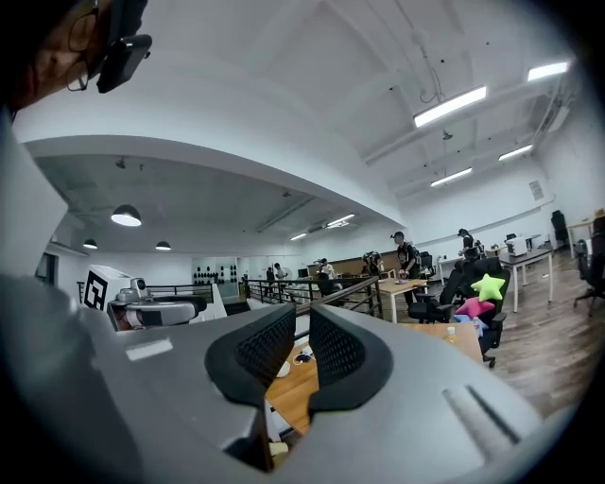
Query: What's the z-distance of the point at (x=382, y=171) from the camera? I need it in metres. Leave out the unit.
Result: 3.61
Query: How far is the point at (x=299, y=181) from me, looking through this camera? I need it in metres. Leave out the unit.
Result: 1.46
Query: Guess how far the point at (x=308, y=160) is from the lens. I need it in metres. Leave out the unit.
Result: 1.58
